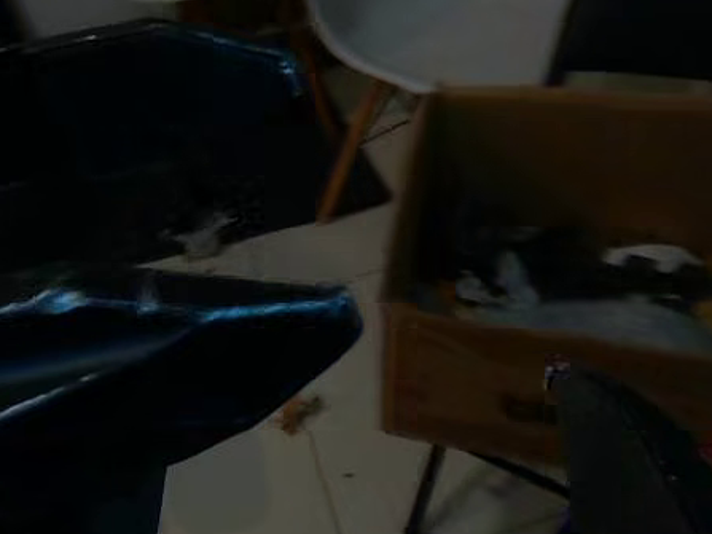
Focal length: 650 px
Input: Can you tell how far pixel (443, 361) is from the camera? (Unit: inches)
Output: Depth: 17.6 inches.
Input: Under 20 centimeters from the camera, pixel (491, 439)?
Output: nope
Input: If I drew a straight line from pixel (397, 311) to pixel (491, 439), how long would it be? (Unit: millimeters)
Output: About 156 millimeters, straight-line.
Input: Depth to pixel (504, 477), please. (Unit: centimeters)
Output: 90.6 centimeters.
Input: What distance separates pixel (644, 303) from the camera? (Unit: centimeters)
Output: I'd estimate 58.8 centimeters.
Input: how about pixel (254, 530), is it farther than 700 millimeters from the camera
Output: yep
